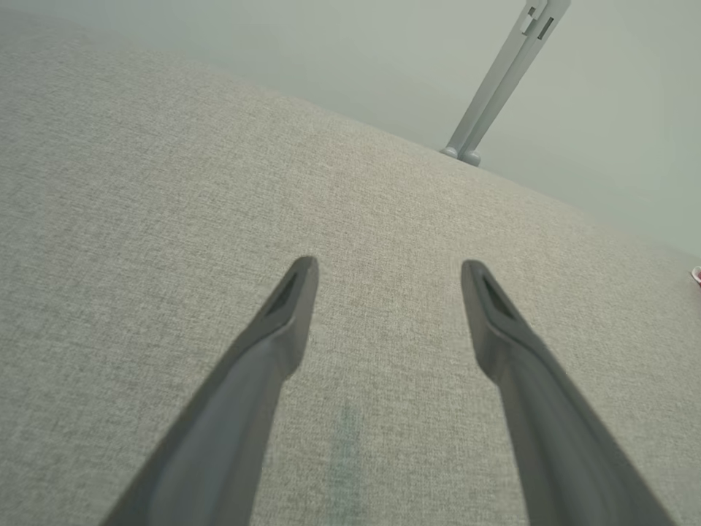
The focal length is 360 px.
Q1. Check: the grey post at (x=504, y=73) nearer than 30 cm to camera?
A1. no

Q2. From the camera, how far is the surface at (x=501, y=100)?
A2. 60.8 cm

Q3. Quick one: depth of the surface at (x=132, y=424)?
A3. 13.5 cm

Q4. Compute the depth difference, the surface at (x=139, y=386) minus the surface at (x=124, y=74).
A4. -12.6 cm

